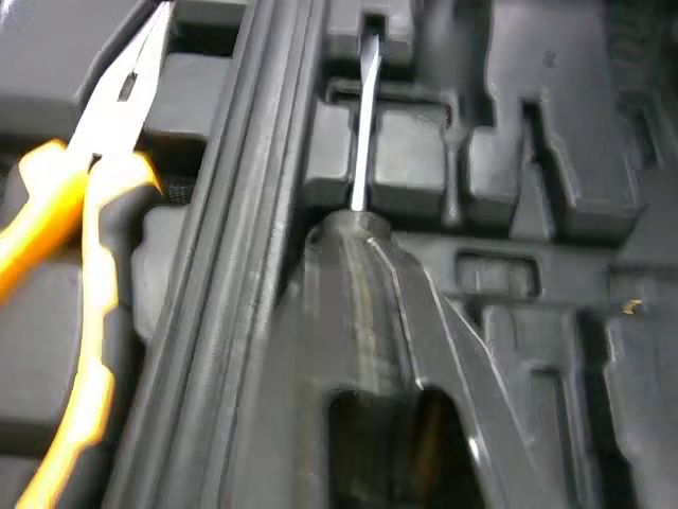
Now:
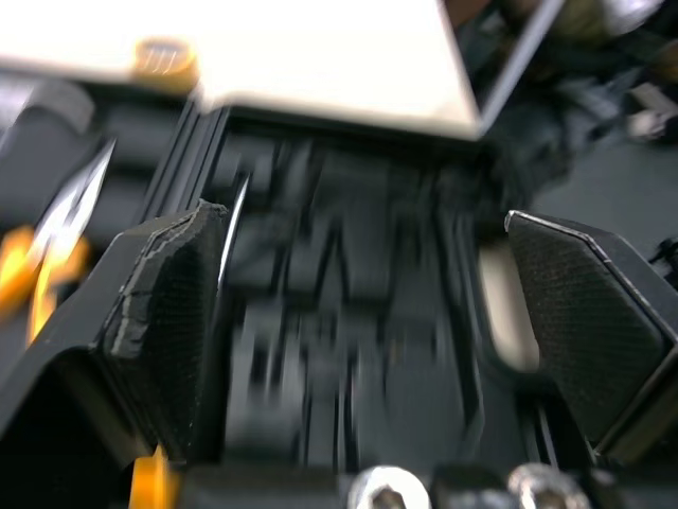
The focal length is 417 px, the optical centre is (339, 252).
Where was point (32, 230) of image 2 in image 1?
[71, 139]
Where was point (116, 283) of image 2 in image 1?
on the gripper
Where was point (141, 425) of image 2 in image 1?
on the gripper
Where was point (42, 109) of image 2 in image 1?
out of view
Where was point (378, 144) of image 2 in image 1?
out of view
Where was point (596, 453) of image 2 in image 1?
on the gripper
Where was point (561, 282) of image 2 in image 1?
on the gripper
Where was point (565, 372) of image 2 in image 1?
on the gripper
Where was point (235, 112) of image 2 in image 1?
out of view
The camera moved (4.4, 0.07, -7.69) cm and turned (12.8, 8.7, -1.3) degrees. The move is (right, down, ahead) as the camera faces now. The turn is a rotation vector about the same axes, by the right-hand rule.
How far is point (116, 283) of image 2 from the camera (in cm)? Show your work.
Same point in image 1: it moves with the camera, so can't triangulate
Depth by eye ≈ 6.0 cm
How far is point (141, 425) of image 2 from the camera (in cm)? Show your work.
Same point in image 1: it moves with the camera, so can't triangulate
Depth by eye ≈ 6.1 cm
